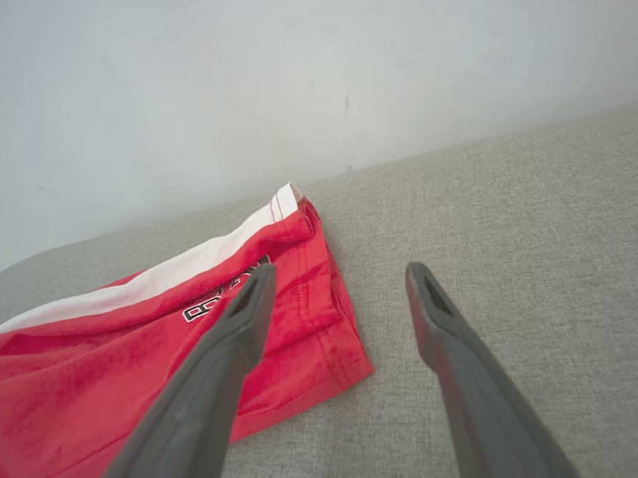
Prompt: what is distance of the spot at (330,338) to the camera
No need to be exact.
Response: Somewhere near 15 centimeters.

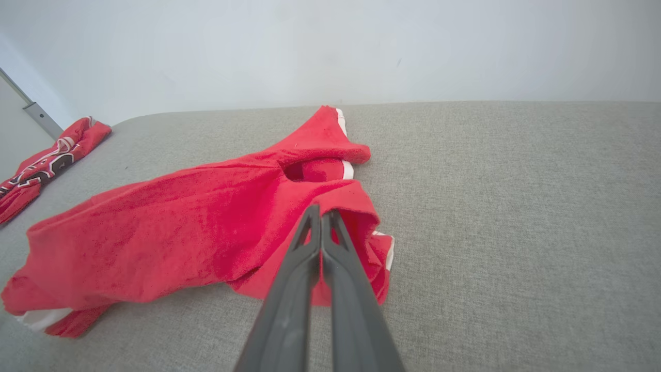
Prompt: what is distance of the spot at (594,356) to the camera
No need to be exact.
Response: Somewhere near 11 centimeters.

